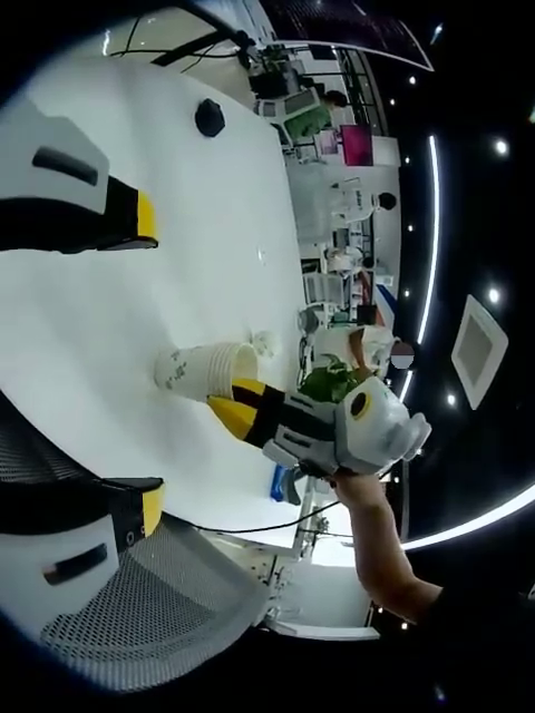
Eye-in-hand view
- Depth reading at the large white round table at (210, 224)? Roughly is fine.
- 0.35 metres
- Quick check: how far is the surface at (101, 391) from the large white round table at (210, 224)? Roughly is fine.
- 0.31 metres
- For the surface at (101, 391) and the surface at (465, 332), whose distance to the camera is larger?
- the surface at (465, 332)
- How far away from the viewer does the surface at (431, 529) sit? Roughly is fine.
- 2.52 metres
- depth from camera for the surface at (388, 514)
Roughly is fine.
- 0.20 metres
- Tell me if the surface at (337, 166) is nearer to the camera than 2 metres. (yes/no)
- no
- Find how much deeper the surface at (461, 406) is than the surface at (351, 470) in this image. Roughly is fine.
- 2.43 metres
